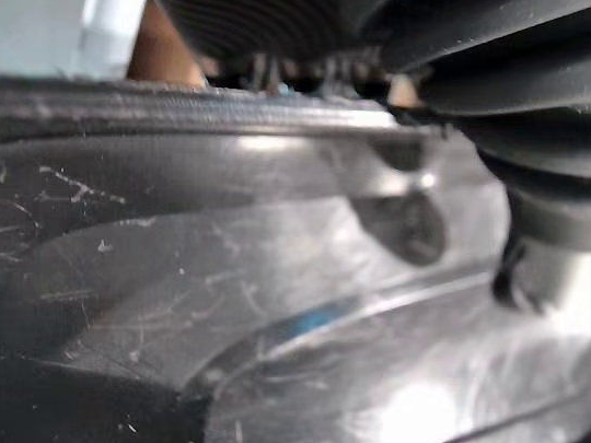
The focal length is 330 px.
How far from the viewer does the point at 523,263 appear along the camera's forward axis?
3.92 inches

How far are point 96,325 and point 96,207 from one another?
3.8 cm

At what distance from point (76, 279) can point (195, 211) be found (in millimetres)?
39

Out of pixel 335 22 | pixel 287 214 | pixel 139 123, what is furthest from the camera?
pixel 287 214

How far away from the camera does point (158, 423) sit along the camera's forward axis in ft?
0.407

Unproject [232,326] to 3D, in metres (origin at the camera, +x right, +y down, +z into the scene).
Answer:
(-0.024, 0.040, 0.128)

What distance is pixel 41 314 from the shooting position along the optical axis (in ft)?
0.341

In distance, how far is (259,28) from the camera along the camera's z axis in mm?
73

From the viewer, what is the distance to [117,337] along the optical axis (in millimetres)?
110

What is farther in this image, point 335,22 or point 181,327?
point 181,327

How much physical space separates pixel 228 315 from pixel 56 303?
0.052 m

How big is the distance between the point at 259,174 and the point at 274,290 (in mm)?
49

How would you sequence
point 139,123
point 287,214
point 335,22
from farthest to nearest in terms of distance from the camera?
1. point 287,214
2. point 139,123
3. point 335,22

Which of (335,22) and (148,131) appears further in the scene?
(148,131)

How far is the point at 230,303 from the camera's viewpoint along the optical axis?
0.411 ft

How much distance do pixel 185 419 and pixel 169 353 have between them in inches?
1.28

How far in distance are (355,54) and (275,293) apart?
3.48 inches

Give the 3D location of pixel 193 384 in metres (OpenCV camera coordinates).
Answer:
(-0.037, 0.060, 0.125)

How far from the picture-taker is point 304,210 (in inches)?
4.64

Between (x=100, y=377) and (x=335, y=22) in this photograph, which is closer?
(x=335, y=22)

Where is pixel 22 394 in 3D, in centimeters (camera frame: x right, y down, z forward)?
(-8.5, 5.4, 10.9)

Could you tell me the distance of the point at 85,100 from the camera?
0.087 meters

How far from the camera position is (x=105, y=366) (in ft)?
0.370
